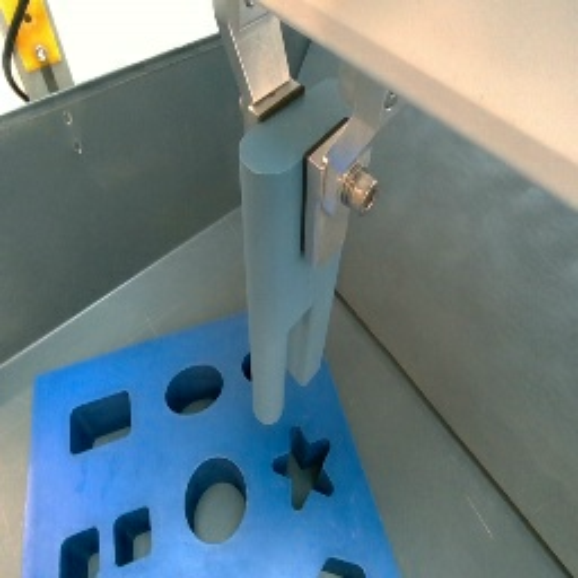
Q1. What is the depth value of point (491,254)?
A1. 31.5 cm.

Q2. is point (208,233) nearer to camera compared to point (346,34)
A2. No.

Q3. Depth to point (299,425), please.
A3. 27.5 cm.

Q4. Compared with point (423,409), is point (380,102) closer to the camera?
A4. Yes.

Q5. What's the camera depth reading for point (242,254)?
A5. 41.8 cm.

